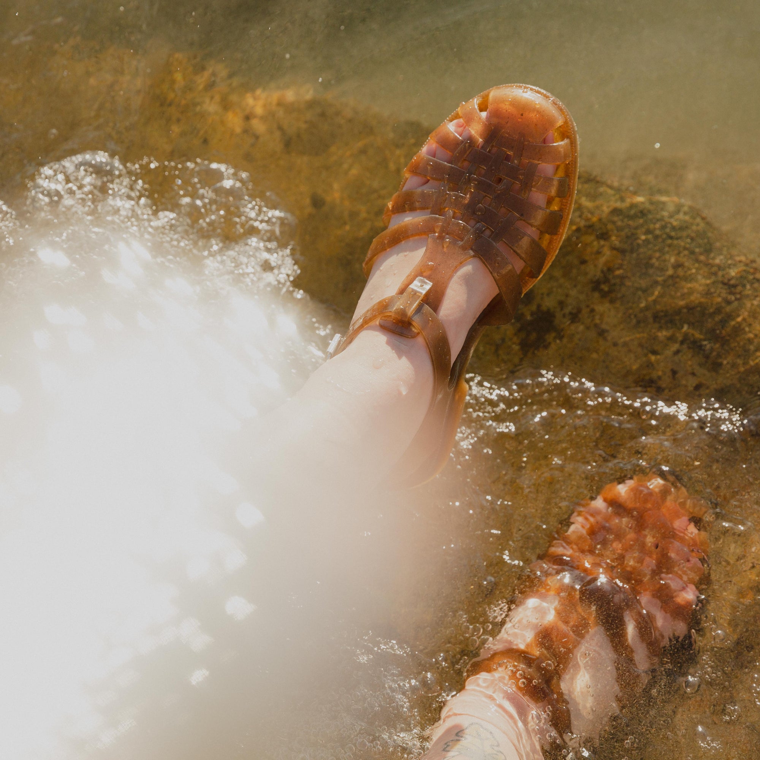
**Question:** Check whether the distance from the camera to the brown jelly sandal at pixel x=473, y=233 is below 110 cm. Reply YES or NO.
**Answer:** YES.

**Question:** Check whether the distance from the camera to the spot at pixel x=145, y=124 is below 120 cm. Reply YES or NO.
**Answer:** YES.

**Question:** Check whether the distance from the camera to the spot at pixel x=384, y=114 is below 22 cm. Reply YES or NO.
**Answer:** NO.

